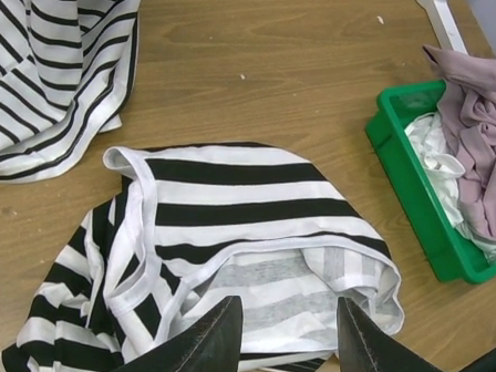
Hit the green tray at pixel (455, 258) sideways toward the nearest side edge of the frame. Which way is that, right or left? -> right
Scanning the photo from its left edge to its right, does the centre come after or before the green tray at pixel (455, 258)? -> before
